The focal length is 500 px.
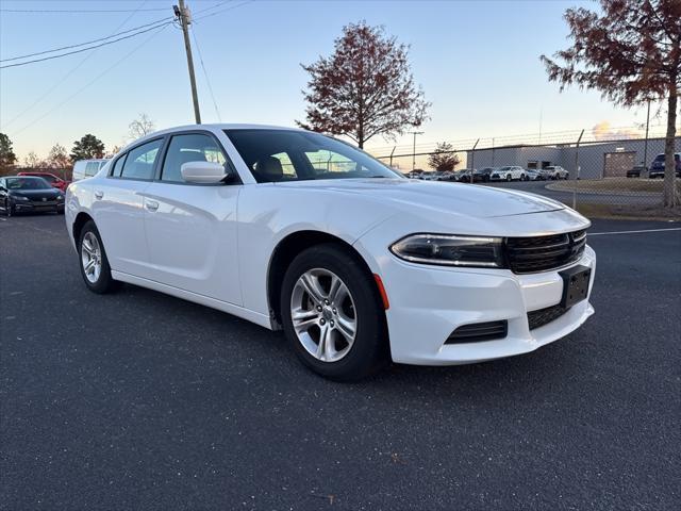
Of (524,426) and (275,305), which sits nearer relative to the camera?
(524,426)

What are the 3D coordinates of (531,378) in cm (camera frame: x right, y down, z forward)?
(111, 71, 290)

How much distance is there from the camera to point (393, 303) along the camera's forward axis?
247 cm

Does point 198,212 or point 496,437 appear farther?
point 198,212

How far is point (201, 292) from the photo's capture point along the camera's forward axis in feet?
11.8

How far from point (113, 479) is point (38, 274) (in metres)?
5.08

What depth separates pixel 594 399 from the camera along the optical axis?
2652 millimetres

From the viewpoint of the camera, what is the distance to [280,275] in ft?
10.3

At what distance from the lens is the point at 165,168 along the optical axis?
4070 mm

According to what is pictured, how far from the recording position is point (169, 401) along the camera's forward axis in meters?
2.70

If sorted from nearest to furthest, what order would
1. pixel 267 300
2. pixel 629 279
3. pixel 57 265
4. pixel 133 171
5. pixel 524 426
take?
pixel 524 426 → pixel 267 300 → pixel 133 171 → pixel 629 279 → pixel 57 265

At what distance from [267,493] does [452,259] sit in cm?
132

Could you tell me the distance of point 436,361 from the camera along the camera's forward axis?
96.5 inches

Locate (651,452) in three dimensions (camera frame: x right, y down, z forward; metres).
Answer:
(1.34, 0.85, 2.17)

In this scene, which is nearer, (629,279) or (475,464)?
(475,464)

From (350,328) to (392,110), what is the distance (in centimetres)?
2230

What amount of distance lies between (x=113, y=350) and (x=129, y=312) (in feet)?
3.18

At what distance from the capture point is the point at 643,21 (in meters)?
11.3

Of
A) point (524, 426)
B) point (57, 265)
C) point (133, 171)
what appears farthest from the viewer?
point (57, 265)

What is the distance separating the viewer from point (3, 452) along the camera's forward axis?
2.24 m

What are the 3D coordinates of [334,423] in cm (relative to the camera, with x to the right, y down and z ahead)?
(-3, 82, 246)

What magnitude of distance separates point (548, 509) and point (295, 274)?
1.72 m

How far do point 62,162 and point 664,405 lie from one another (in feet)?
269
